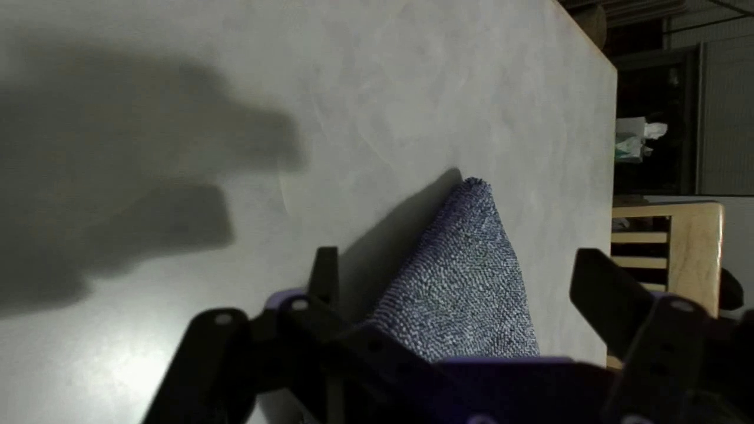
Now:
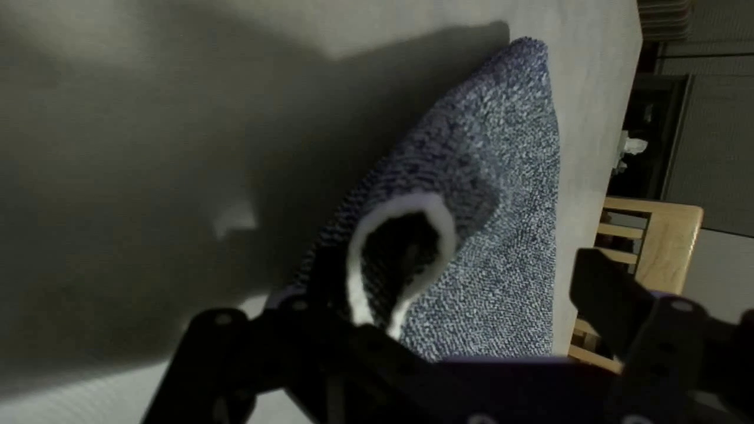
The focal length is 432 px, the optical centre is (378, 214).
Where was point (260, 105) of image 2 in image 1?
hidden
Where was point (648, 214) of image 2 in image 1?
[667, 217]
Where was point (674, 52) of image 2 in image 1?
[679, 26]
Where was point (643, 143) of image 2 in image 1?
[663, 127]
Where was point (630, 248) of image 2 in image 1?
[659, 253]
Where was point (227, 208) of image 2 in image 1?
out of view
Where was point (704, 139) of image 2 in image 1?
[730, 106]
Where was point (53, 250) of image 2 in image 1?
out of view
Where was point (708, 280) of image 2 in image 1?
out of view
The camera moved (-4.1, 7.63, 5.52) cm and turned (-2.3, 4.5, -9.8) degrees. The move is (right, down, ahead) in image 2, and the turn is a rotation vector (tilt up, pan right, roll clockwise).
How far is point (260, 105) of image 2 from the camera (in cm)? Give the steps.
Same point in image 1: hidden, so can't triangulate
Estimated depth ≈ 13.2 cm
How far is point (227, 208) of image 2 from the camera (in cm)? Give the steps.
Same point in image 1: out of view, so can't triangulate
Estimated depth ≈ 13.1 cm
